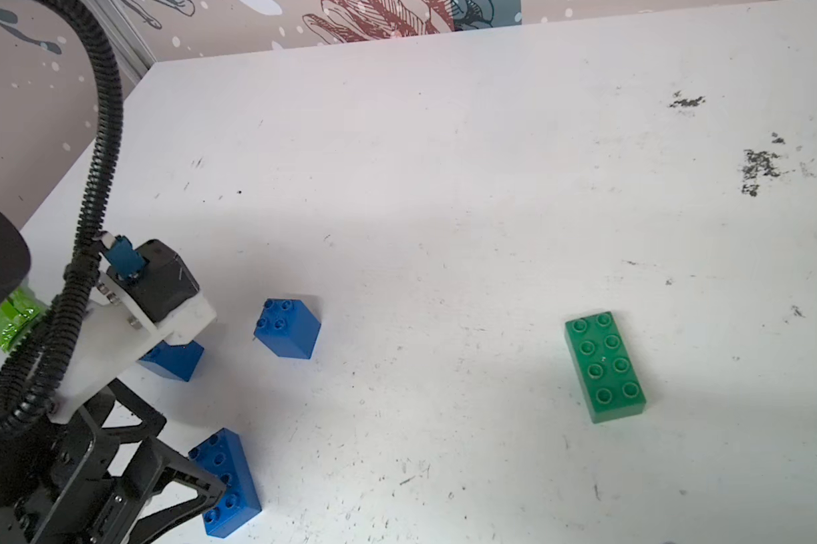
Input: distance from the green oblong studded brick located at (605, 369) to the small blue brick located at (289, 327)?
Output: approximately 230 millimetres
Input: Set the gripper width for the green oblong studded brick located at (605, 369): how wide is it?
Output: approximately 33 millimetres
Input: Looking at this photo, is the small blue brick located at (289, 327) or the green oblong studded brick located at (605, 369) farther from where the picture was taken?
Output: the small blue brick
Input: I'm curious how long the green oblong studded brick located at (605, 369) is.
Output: approximately 66 millimetres
